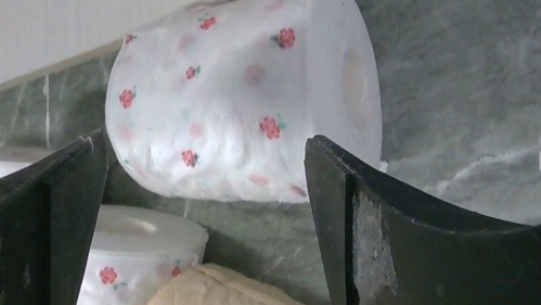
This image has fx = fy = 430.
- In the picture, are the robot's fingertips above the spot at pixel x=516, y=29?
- No.
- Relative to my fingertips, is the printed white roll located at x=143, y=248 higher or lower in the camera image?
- Lower.
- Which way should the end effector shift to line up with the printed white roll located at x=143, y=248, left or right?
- Left.
